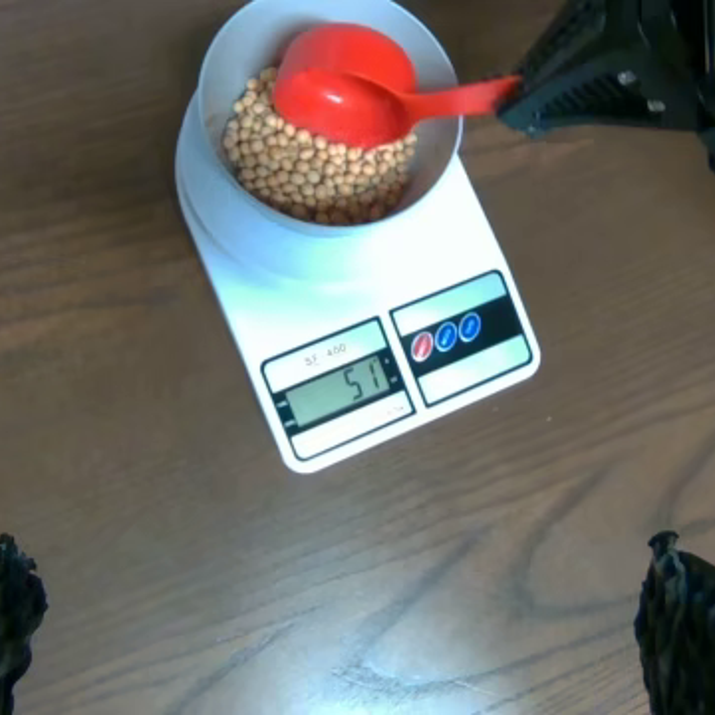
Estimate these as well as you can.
The gap between the jaw tips and the display is about 9.6 inches.
With respect to the gripper tips, the lateral displacement of the white scale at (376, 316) is 0.6 inches to the right.
For the fingertips to be even with the white scale, the arm must advance 9.6 inches.
